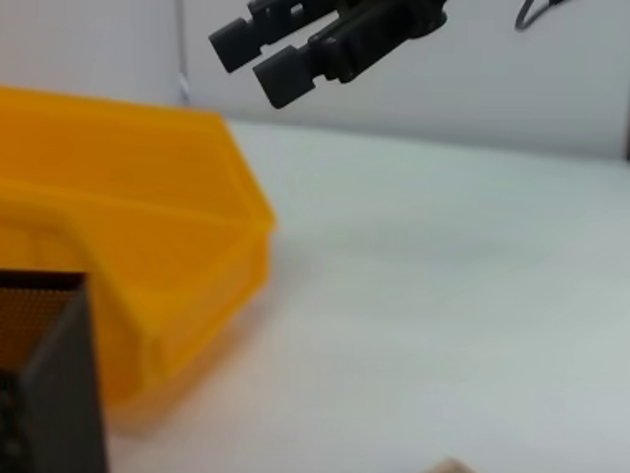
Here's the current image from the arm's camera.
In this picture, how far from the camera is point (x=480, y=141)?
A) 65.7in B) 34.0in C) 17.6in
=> B
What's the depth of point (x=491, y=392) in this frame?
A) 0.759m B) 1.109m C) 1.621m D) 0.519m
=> D
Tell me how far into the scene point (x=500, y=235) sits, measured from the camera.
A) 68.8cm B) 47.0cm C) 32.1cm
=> A
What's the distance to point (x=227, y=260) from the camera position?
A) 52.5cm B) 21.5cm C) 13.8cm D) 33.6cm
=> A
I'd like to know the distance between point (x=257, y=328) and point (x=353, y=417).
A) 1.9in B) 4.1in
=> B
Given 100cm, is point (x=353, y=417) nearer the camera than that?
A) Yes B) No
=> A
